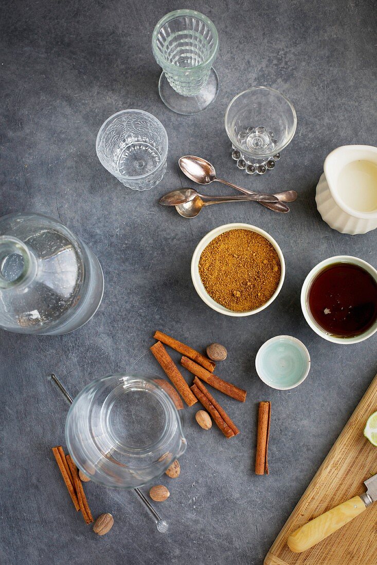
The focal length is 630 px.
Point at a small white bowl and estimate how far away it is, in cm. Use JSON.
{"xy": [198, 279], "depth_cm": 68.2}
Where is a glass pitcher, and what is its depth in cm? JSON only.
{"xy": [123, 431], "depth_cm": 68.5}
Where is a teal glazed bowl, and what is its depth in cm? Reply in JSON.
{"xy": [283, 362], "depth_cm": 70.4}
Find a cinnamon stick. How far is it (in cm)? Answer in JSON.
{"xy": [263, 438], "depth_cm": 69.7}
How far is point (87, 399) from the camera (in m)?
0.659
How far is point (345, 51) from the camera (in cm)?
71.4
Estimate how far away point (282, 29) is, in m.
0.715
